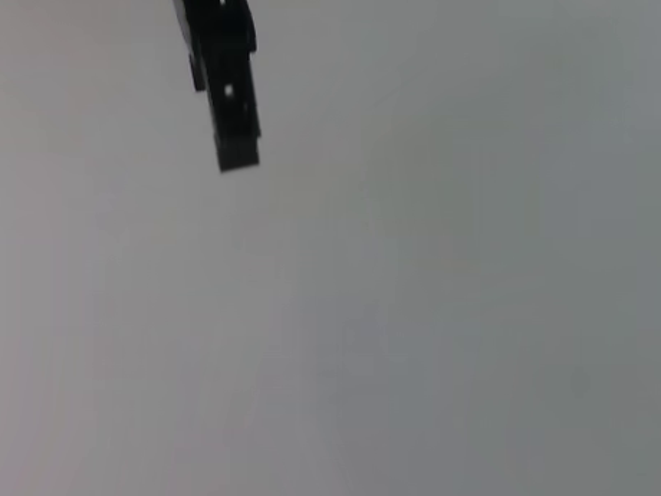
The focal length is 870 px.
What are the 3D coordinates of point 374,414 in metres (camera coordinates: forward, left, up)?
(0.317, -0.016, -0.060)

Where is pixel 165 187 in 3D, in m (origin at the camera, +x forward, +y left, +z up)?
(0.319, 0.060, 0.022)

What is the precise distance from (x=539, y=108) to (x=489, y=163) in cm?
2.8

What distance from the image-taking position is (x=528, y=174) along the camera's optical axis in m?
0.32

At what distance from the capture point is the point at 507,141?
321 mm

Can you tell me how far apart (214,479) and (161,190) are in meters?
0.10

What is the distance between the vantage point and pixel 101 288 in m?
0.32

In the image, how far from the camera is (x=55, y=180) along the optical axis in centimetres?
31.9

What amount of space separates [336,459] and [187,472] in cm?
5.3

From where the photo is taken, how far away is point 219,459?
0.32 meters

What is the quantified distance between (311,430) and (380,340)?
0.133 feet

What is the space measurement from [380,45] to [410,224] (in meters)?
0.07

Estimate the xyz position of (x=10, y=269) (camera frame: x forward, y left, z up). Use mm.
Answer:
(317, 114, -8)

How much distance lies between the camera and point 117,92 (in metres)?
0.32

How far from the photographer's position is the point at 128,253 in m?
0.32

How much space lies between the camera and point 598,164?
0.32m

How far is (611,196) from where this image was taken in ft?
1.05

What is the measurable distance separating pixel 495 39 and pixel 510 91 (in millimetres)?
20
